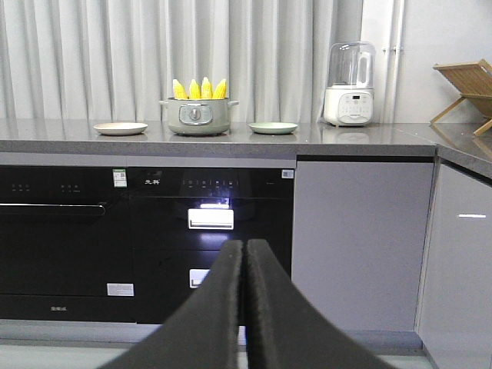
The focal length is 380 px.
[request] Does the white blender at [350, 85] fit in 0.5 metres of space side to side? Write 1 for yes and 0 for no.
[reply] 1
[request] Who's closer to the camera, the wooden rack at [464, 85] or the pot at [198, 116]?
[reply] the pot
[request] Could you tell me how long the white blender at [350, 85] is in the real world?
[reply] around 0.36 metres
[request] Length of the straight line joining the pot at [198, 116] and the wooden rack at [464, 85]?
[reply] around 1.17 metres
